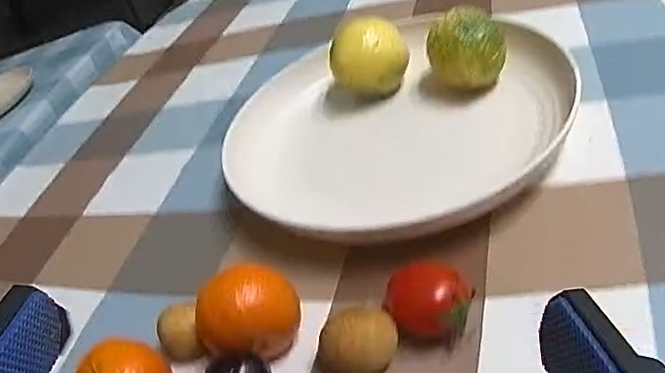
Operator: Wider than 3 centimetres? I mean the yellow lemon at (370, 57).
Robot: Yes.
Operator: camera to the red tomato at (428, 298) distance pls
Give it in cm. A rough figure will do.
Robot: ~20 centimetres.
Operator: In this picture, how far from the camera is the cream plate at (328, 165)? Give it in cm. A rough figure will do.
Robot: ~33 centimetres.
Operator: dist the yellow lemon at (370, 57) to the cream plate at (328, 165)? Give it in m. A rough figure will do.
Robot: ~0.07 metres.
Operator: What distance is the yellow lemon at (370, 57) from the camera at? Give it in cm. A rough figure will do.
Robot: ~34 centimetres.
